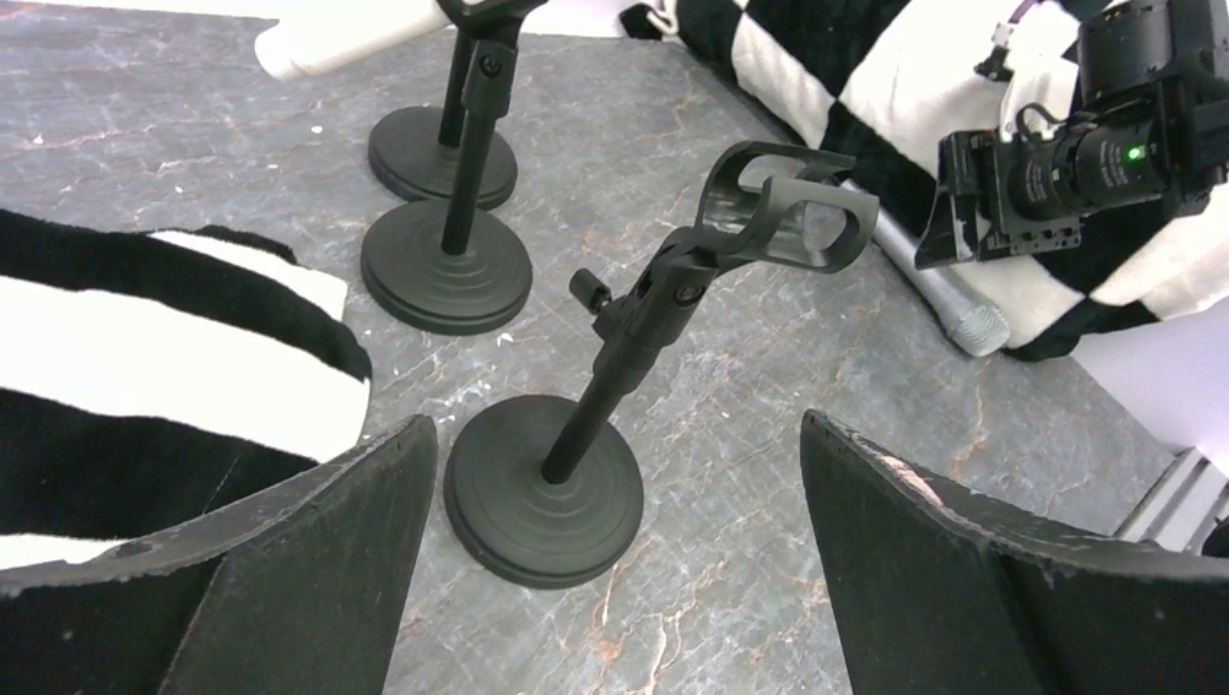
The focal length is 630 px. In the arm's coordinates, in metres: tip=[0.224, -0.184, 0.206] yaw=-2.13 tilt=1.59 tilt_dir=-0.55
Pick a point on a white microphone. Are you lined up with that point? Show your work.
White microphone: pixel (318, 39)
Going straight down, the gripper lands at: (476, 651)
Gap right in the picture ≈ -0.136 m
Gap up in the picture ≈ 0.232 m
Picture right, in the arm's axes = (cos(yaw), sin(yaw)) = (cos(-2.13), sin(-2.13)) = (-0.531, -0.848)
Picture up, in the arm's axes = (-sin(yaw), cos(yaw)) = (0.848, -0.531)
Move = gap right * picture right + gap up * picture up = -0.136 * (-0.531, -0.848) + 0.232 * (0.848, -0.531) = (0.269, -0.008) m
New position = tip + move = (0.224, -0.184) + (0.269, -0.008) = (0.493, -0.192) m
Length of the move = sqrt(0.269^2 + (-0.008)^2) = 0.269 m
Lined up (within 0.02 m)? 0.269 >= 0.02, so no
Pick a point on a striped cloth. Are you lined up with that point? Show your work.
Striped cloth: pixel (186, 365)
Going straight down, the gripper lands at: (476, 651)
Gap right in the picture ≈ -0.155 m
Gap up in the picture ≈ 0.099 m
Picture right, in the arm's axes = (cos(yaw), sin(yaw)) = (cos(-2.13), sin(-2.13)) = (-0.531, -0.848)
Picture up, in the arm's axes = (-sin(yaw), cos(yaw)) = (0.848, -0.531)
Move = gap right * picture right + gap up * picture up = -0.155 * (-0.531, -0.848) + 0.099 * (0.848, -0.531) = (0.166, 0.079) m
New position = tip + move = (0.224, -0.184) + (0.166, 0.079) = (0.390, -0.105) m
Length of the move = sqrt(0.166^2 + 0.079^2) = 0.184 m
Lined up (within 0.02 m)? 0.184 >= 0.02, so no
